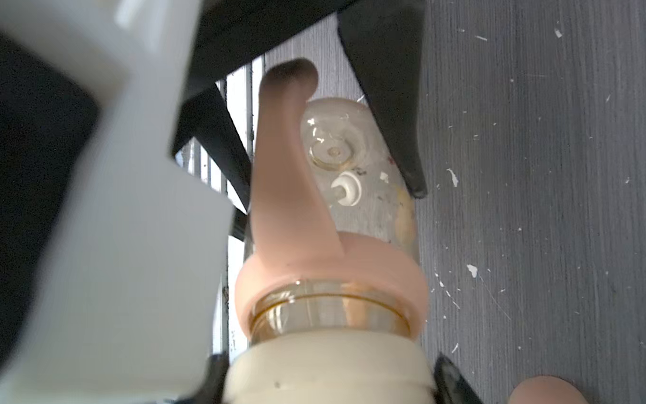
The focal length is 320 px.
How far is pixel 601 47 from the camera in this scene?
234 mm

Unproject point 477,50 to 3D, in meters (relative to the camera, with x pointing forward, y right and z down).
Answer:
(0.260, 0.132, -0.120)

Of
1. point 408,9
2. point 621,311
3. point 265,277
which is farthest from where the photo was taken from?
point 621,311

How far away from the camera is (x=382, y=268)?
97 mm

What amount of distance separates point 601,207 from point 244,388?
0.942 ft

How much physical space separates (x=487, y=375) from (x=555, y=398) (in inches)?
1.90

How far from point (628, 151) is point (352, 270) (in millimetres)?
270

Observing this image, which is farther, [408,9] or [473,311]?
[473,311]

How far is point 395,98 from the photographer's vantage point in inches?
3.58

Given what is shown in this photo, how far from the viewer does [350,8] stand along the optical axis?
0.074 m

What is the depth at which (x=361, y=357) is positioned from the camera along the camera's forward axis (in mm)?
77

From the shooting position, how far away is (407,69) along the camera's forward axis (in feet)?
0.278

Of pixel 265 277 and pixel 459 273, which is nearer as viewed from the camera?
pixel 265 277

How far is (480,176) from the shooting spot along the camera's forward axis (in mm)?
263

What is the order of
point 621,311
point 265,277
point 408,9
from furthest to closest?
point 621,311 > point 265,277 > point 408,9

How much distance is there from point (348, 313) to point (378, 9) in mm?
73

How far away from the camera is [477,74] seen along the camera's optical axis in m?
0.261

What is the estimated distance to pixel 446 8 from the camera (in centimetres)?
26.6

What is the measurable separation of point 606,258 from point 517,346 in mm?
94

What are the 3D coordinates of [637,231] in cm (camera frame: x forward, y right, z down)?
(23.1, 24.0, 2.1)

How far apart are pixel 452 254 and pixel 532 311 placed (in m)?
0.074

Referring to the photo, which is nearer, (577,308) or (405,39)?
(405,39)

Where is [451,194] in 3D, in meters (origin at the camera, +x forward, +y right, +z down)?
(0.270, 0.111, -0.007)
